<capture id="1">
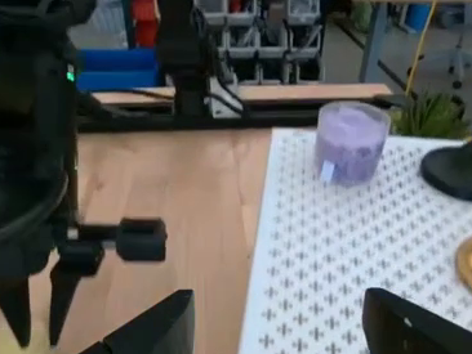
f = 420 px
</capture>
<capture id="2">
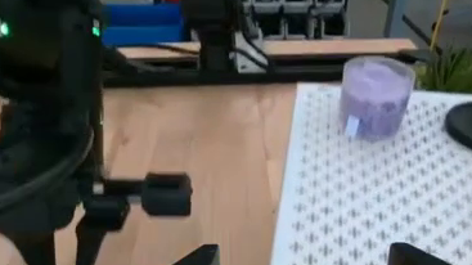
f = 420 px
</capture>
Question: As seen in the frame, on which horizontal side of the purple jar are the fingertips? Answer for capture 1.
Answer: Left

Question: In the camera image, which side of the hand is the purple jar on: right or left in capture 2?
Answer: Right

